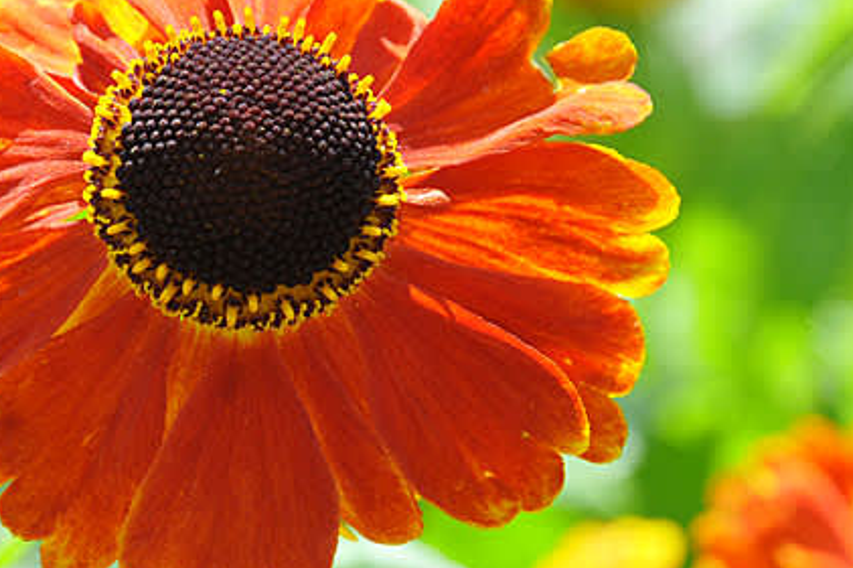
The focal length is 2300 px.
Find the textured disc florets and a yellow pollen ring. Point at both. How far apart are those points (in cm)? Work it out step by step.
Textured disc florets: at (244, 177), depth ≈ 14.5 cm
Yellow pollen ring: at (205, 293), depth ≈ 14.6 cm
Gap in the image plane ≈ 0.8 cm
Depth gap = 14.6 − 14.5 = 0.1 cm
Straight-line distance = √(gap in the image plane² + depth gap²) = √(0.8² + 0.1²) = 0.8 cm
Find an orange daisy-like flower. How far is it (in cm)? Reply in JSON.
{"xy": [250, 242], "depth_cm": 14.5}
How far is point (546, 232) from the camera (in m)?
0.146
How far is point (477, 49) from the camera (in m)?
0.147
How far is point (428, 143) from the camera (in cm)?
14.9
